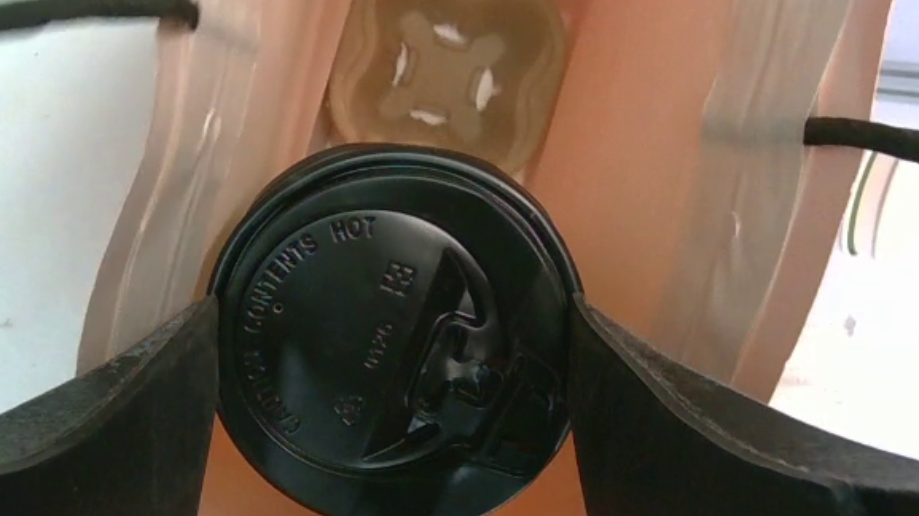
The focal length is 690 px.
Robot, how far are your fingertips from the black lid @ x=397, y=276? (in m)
0.011 metres.

